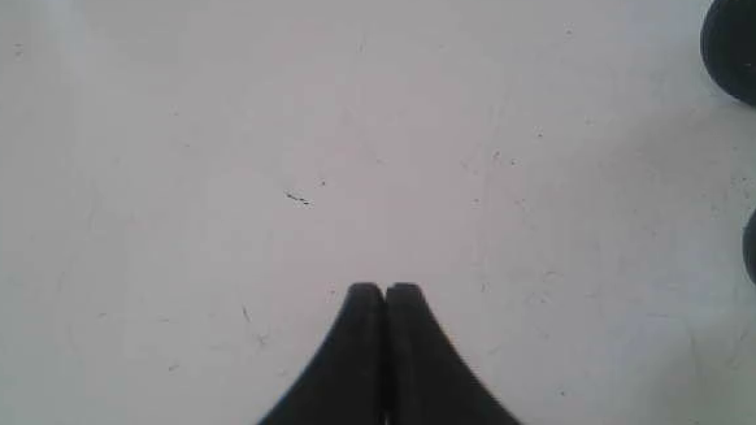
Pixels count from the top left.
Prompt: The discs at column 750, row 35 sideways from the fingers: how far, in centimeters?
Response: Probably 19.3 cm right.

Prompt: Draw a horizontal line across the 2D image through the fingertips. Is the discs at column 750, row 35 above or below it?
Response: In the 2D image, the discs at column 750, row 35 is above the fingertips.

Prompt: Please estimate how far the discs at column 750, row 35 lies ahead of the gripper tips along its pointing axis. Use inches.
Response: Around 9.3 in forward.

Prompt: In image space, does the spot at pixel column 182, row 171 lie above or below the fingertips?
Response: In the picture, the spot at pixel column 182, row 171 is above the fingertips.

